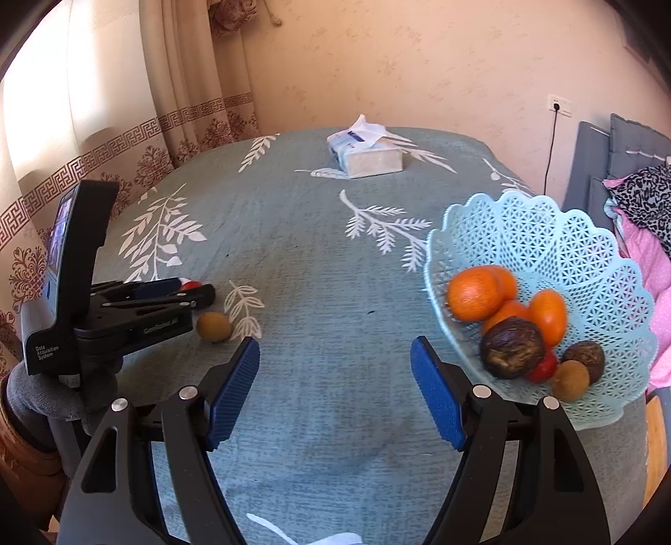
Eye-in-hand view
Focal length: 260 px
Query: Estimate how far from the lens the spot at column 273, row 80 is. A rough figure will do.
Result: 36 in
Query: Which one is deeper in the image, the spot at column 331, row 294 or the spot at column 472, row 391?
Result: The spot at column 331, row 294
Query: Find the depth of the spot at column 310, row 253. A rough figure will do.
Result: 10 in
